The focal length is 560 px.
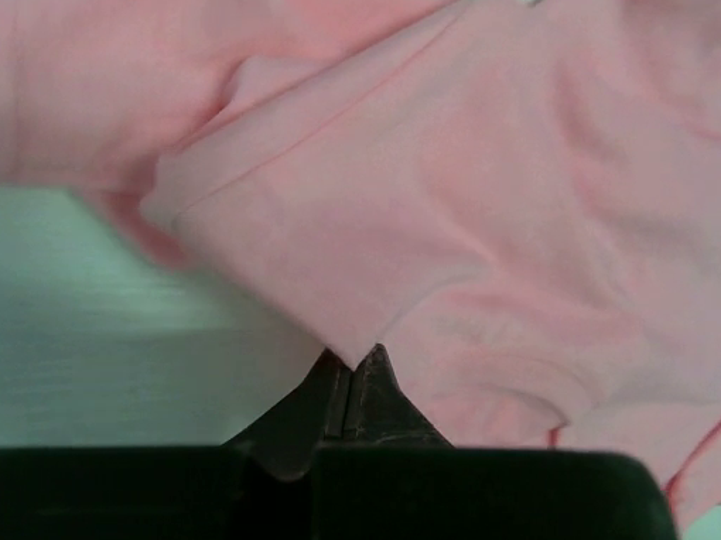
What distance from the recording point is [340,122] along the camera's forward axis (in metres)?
0.15

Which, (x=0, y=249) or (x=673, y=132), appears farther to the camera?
(x=673, y=132)

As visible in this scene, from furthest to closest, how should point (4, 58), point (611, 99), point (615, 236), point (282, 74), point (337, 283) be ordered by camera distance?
1. point (615, 236)
2. point (611, 99)
3. point (337, 283)
4. point (282, 74)
5. point (4, 58)

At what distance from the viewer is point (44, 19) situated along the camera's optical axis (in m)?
0.12

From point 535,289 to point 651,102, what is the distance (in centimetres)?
8.6

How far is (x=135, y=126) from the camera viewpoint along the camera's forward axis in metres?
0.13

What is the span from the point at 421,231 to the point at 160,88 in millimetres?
85

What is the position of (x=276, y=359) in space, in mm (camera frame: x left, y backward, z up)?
(27, -177, -29)

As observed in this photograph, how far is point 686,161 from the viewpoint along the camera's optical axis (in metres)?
0.23

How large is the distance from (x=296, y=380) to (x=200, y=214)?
70mm

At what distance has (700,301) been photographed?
0.894 feet

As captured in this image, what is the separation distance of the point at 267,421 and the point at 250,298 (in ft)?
0.26

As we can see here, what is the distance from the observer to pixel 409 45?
0.504ft

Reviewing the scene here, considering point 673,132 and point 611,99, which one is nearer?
point 611,99

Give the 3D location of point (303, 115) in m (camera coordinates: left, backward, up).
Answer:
(0.014, -0.143, 0.039)

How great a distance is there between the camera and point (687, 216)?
0.772 ft

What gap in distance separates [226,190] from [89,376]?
65mm

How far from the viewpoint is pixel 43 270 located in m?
0.14

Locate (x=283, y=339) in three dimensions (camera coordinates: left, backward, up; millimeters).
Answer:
(24, -177, -22)

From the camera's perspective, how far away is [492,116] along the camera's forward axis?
6.92 inches

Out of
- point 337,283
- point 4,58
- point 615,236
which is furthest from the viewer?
point 615,236

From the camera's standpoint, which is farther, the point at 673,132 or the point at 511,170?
the point at 673,132

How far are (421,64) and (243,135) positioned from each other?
55 mm
